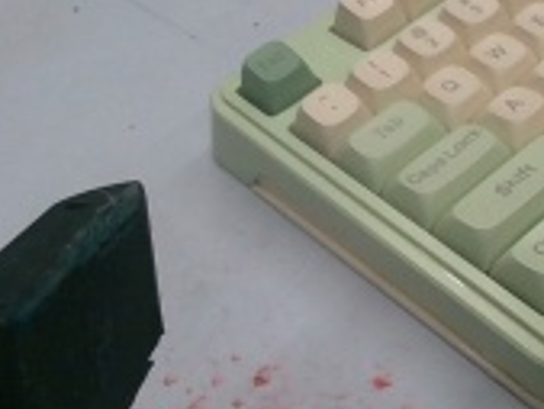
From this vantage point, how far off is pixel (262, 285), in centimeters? 20.6cm
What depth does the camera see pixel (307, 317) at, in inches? 7.6in
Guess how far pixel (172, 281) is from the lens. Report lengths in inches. 8.5in
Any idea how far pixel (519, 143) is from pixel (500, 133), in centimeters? 0.6cm
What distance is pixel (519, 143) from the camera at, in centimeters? 17.7cm
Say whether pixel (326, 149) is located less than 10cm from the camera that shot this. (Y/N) N
